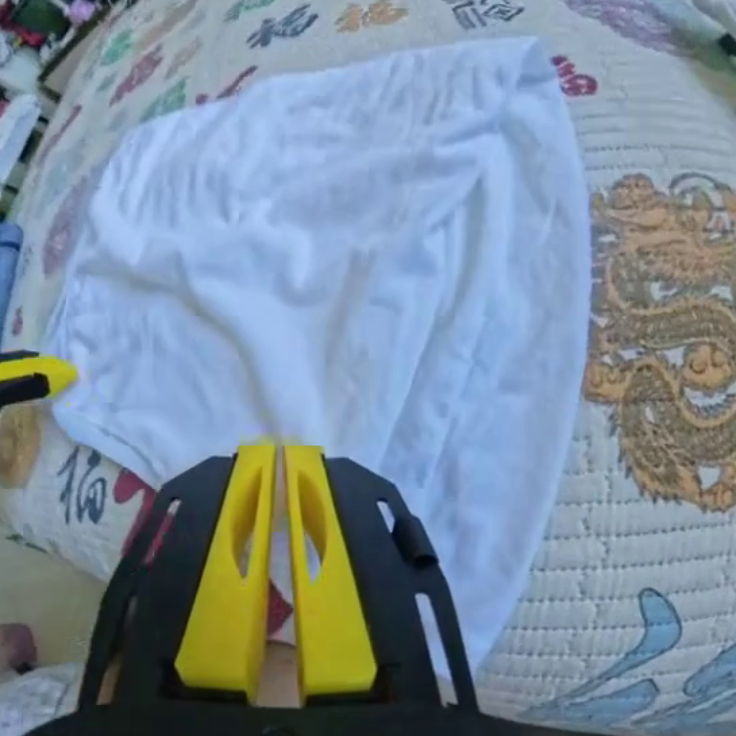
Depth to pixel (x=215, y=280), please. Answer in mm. ~222 mm.
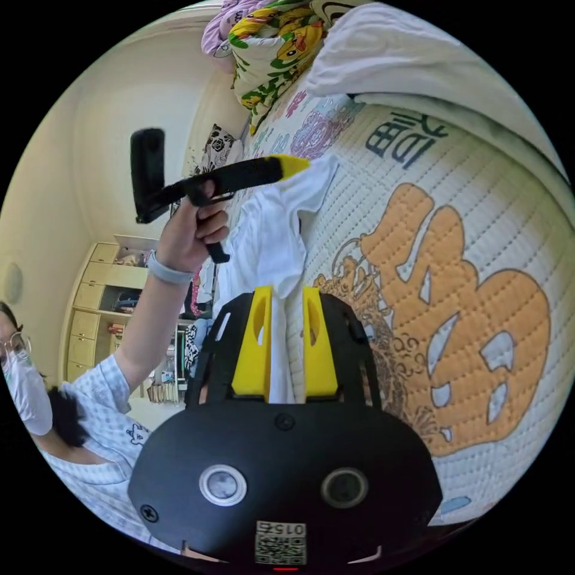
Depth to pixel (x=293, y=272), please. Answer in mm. ~241 mm.
